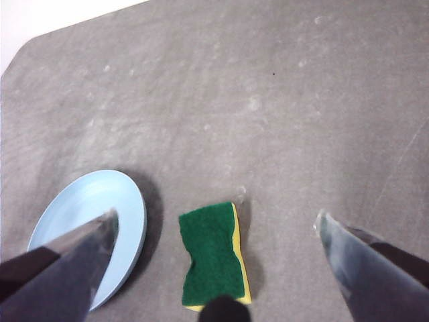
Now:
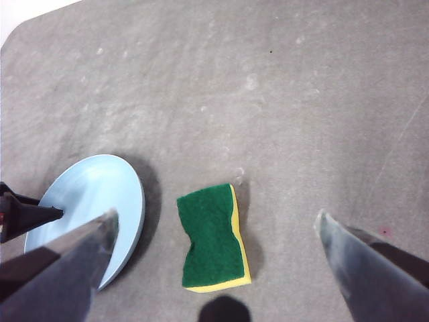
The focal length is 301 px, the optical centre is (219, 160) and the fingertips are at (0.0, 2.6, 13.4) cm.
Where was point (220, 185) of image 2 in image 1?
[222, 203]
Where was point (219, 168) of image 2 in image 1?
[221, 186]
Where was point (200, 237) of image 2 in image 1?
[200, 255]
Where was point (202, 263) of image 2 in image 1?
[203, 281]
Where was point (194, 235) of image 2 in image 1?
[194, 252]
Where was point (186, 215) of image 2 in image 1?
[188, 232]
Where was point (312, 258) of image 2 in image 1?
[313, 279]
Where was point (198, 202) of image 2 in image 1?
[200, 219]
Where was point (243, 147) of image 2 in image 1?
[245, 166]
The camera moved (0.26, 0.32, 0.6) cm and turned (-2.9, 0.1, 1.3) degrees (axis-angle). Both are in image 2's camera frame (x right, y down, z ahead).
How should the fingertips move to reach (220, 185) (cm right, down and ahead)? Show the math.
Match in image 1: (222, 203)
Lens distortion: small
Without the rotation = (222, 203) rotated by (2.9, -0.1, -1.3) degrees = (222, 187)
Shift in x = 222 − 220 = 2 px, too small to triangulate
Depth ≈ 33.1 cm
Right of the camera = (x − centre x) × depth ÷ focal length = (220 − 219) × 33.1 ÷ 301 = 0.1 cm
Down from the camera = (y − centre y) × depth ÷ focal length = (185 − 160) × 33.1 ÷ 301 = 2.7 cm
From the fingertips = (right, down, depth) − fingertips = (0.1, 2.7, 33.1) − (0.0, 2.6, 13.4) = (0.1, 0.1, 19.7) cm
Would the fingertips close on that exact spot? no
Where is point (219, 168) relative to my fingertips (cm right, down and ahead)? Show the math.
Match in image 1: (221, 186)
Lens distortion: small
Without the rotation = (221, 186) rotated by (2.9, -0.1, -1.3) degrees = (221, 171)
Shift in y = 171 − 168 = 3 px, too small to triangulate
Depth ≈ 37.9 cm
Right of the camera = (x − centre x) × depth ÷ focal length = (219 − 219) × 37.9 ÷ 301 = 0.0 cm
Down from the camera = (y − centre y) × depth ÷ focal length = (168 − 160) × 37.9 ÷ 301 = 1.0 cm
From the fingertips = (right, down, depth) − fingertips = (0.0, 1.0, 37.9) − (0.0, 2.6, 13.4) = (0.0, -1.6, 24.5) cm
Would the fingertips close on that exact spot? no
